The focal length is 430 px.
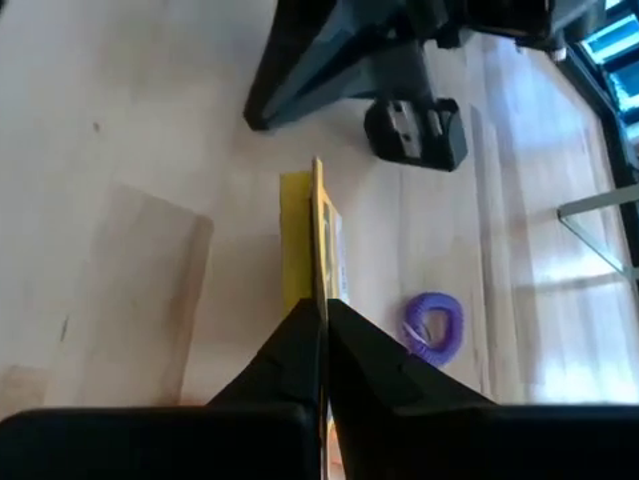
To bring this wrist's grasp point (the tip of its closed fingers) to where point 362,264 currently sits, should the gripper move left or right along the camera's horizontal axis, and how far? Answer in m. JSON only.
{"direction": "right", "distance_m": 0.020}

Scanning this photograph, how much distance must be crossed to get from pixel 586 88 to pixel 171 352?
28.50 inches

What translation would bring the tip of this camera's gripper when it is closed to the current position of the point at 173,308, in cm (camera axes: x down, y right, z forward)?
(0.7, -5.6, 4.5)

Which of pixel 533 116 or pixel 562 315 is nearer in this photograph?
pixel 562 315

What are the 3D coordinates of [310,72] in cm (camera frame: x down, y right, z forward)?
(-6.7, -0.4, 17.2)

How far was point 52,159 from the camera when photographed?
13.7 centimetres

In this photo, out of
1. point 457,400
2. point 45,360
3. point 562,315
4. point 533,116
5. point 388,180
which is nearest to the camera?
point 457,400

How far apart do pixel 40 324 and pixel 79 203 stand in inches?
1.64

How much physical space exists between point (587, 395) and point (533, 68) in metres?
0.38

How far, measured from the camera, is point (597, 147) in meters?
0.65

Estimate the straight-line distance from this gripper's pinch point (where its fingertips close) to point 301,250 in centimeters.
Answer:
1.7

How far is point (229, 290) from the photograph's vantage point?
6.80 inches

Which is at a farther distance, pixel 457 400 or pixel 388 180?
pixel 388 180

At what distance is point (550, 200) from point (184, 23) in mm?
412

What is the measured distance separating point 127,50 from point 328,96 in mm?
84

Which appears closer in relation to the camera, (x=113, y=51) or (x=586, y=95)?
(x=113, y=51)

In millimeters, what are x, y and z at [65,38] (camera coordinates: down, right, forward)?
(-74, -93, 150)

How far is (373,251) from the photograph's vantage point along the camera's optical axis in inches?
9.55

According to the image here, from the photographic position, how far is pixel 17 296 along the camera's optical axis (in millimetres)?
122

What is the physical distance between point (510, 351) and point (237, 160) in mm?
250

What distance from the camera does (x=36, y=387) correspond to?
0.392 feet

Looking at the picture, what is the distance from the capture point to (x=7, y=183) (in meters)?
0.13

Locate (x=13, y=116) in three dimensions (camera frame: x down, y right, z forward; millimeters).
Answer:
(-40, -100, 132)

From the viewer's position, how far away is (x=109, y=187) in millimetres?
148

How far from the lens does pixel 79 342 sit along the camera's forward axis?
0.13 metres

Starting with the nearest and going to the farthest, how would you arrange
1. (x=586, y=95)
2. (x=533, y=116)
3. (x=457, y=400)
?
(x=457, y=400), (x=533, y=116), (x=586, y=95)

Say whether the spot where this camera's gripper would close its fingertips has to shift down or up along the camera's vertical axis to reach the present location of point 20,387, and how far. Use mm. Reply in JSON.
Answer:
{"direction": "down", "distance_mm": 24}
